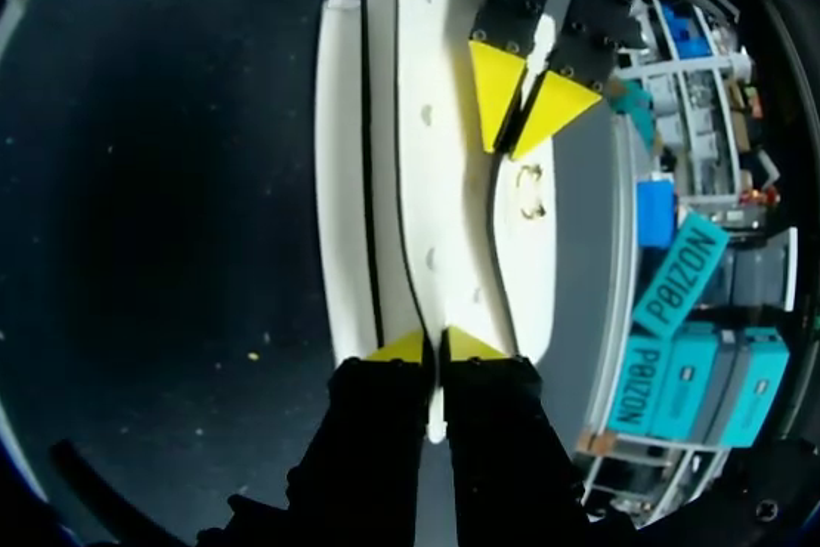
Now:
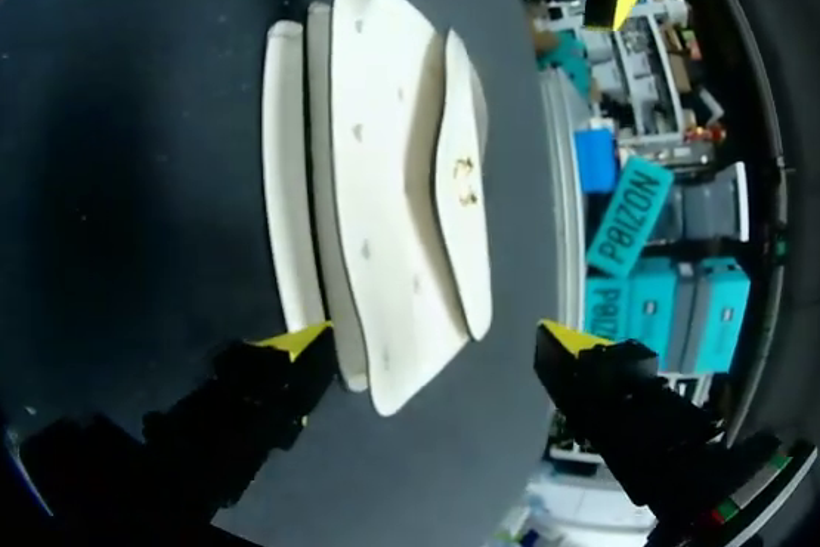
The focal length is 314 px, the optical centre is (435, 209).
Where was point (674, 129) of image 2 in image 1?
[730, 190]
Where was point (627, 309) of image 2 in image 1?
[664, 372]
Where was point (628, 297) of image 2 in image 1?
[667, 360]
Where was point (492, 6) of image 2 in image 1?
hidden
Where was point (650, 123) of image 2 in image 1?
[708, 183]
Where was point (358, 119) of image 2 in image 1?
[427, 99]
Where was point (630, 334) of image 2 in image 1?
[660, 400]
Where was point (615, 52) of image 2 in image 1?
[680, 106]
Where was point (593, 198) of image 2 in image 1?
[648, 254]
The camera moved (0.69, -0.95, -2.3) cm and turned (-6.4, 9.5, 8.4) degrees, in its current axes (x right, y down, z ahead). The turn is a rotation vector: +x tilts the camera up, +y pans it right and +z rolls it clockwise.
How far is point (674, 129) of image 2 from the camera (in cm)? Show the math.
Match in image 1: (730, 190)
Lens distortion: too large to triangulate
Depth by eye ≈ 195.5 cm
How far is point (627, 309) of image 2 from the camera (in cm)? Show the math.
Match in image 1: (664, 372)
Lens distortion: too large to triangulate
Depth by eye ≈ 83.0 cm
